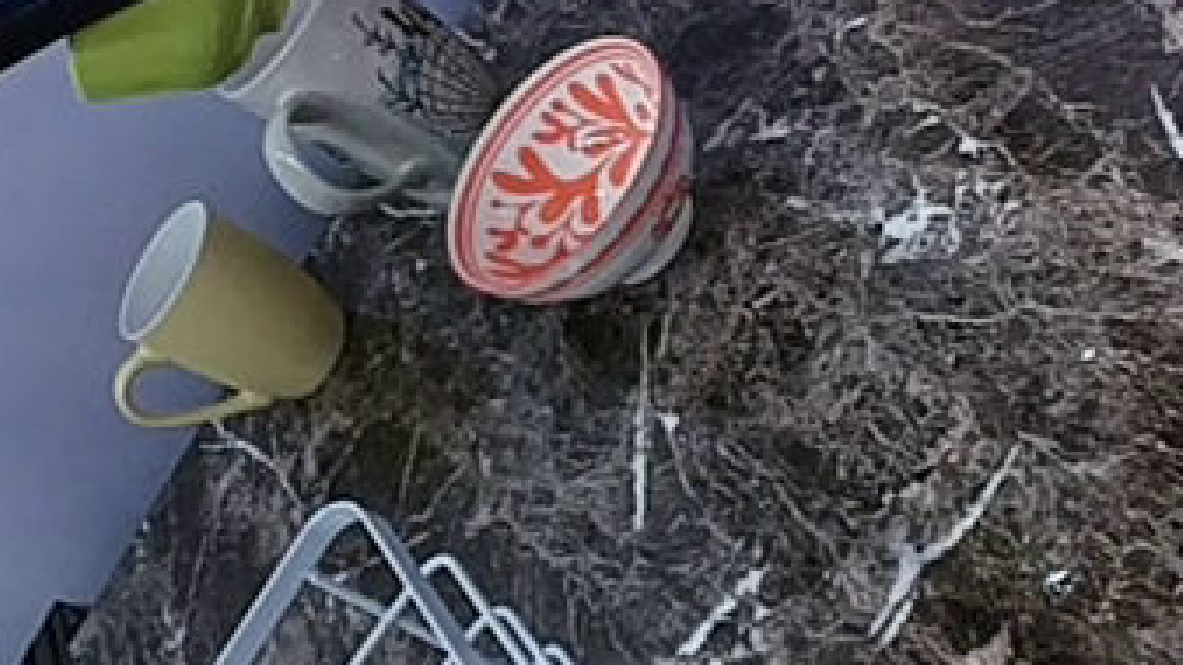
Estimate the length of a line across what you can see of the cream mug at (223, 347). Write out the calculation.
Actual size ~ 11.1 cm
Edge pixels: (126, 286), (298, 394)
Size in the image = sqrt((298 - 126)**2 + (394 - 286)**2) = 203 px
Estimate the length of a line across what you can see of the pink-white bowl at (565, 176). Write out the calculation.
Actual size ~ 10.9 cm
Edge pixels: (507, 297), (645, 45)
Size in the image = sqrt((645 - 507)**2 + (297 - 45)**2) = 287 px
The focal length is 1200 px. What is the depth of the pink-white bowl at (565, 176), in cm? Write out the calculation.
Distance = focal length * actual size / size in the image = 1200 * 10.9 / 287 = 45.6 cm
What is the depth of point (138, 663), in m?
0.669
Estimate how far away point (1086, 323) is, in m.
0.317
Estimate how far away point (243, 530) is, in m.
0.638
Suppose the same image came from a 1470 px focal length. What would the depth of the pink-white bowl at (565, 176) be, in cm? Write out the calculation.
Distance = focal length * actual size / size in the image = 1470 * 10.9 / 287 = 55.8 cm
